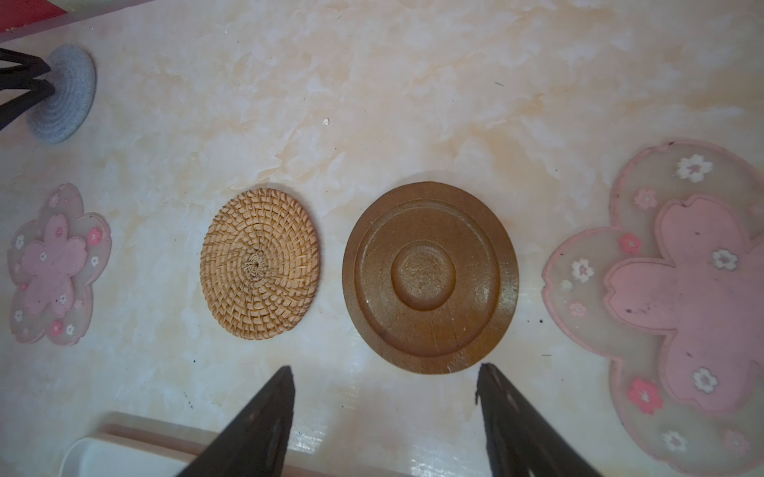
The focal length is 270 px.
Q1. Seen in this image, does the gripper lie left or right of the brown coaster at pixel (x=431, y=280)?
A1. Left.

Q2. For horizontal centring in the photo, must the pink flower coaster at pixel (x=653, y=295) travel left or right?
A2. Left.

